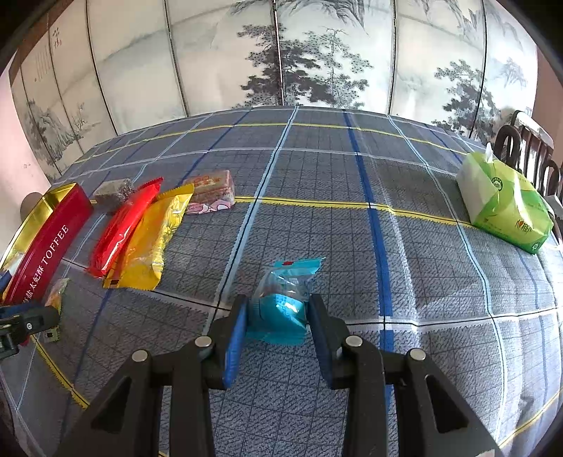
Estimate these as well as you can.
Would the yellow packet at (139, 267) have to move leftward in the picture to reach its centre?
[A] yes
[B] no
[B] no
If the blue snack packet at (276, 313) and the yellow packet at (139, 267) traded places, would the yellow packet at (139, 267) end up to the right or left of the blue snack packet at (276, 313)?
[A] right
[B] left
[A] right
